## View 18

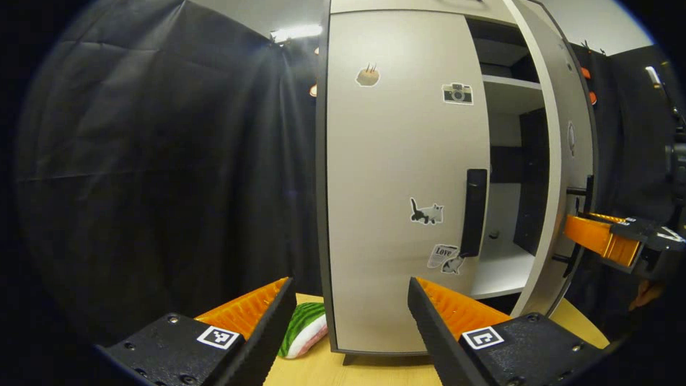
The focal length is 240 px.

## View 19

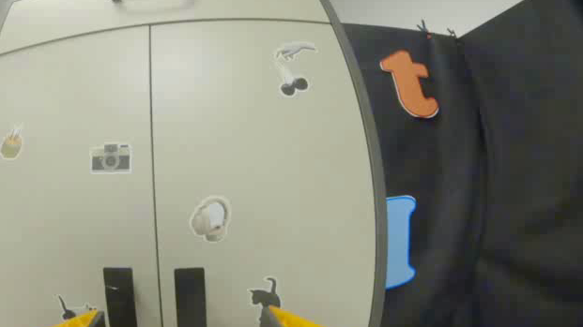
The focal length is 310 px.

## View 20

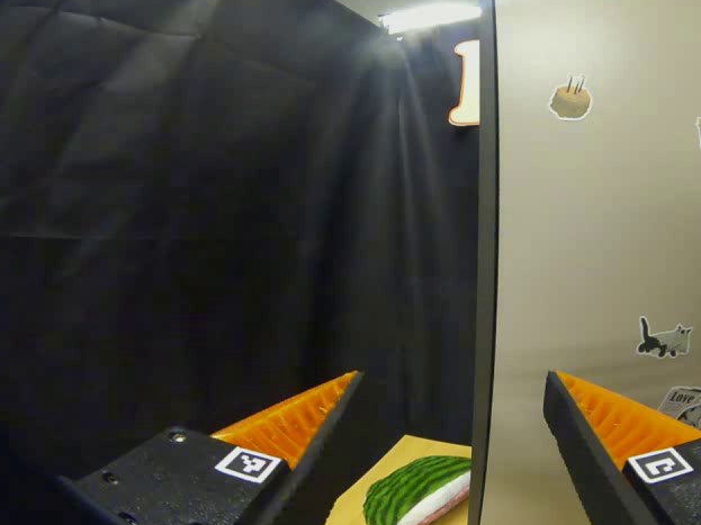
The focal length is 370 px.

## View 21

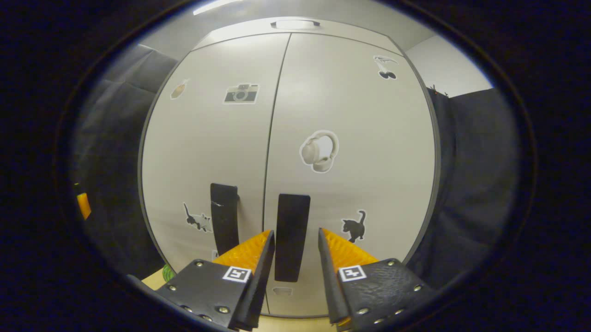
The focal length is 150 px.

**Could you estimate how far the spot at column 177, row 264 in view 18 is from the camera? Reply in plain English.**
The depth is 569 mm.

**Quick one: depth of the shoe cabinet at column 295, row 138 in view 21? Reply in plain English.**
Roughly 164 mm.

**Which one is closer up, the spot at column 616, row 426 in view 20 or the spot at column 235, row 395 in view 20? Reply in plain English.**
The spot at column 616, row 426 in view 20 is the nearer one.

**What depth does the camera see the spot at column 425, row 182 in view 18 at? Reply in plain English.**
Around 325 mm.

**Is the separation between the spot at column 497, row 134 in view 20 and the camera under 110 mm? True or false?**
False

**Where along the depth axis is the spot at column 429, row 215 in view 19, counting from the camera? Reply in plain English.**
It's 1000 mm away.

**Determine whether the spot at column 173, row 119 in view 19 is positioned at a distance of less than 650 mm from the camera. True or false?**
True

